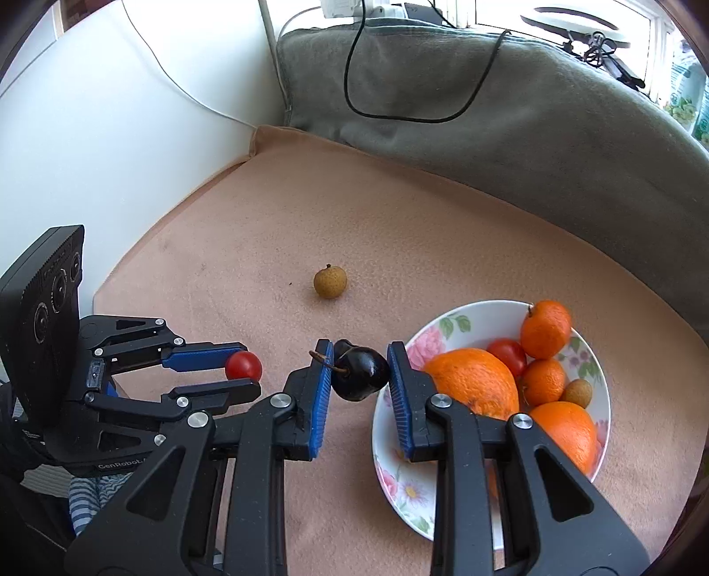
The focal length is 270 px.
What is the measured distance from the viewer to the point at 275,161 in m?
0.400

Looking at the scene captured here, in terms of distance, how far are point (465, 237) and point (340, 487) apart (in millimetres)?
248

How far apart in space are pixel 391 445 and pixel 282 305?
6.06 inches

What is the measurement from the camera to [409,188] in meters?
0.312

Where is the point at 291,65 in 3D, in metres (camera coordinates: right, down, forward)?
(-0.101, -0.335, 0.322)

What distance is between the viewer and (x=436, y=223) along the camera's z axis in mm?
275

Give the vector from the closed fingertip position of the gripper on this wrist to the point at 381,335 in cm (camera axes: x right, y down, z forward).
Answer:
(1.9, 0.8, 8.5)

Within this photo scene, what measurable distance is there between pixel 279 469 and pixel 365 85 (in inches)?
13.99

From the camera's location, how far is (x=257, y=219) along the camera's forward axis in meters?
0.320

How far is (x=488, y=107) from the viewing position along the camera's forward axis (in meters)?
0.198

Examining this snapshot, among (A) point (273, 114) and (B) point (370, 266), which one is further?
(A) point (273, 114)

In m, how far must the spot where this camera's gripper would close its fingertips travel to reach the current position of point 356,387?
0.027

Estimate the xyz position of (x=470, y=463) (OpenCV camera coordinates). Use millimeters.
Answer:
(28, 45, 51)

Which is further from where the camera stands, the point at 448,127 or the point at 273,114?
the point at 273,114

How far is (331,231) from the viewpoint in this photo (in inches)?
11.38

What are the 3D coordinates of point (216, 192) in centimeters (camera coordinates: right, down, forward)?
(-22.0, -13.6, 37.6)

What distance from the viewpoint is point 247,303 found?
0.811 ft

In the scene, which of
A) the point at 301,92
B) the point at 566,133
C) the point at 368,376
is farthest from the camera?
the point at 301,92

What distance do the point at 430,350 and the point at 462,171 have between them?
0.645ft

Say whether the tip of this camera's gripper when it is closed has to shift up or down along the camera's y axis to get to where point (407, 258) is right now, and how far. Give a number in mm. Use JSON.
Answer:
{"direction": "up", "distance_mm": 56}

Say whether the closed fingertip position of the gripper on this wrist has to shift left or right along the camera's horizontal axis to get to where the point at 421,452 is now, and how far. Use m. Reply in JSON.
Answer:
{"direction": "right", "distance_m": 0.017}

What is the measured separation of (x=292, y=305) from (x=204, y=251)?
0.495 feet

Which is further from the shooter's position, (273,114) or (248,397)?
(273,114)

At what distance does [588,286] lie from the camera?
20.0 cm

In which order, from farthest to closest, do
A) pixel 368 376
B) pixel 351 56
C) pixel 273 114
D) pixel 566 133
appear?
1. pixel 273 114
2. pixel 351 56
3. pixel 566 133
4. pixel 368 376

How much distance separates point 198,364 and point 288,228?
7.45 inches

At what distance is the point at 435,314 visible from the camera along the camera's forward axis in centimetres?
21.8
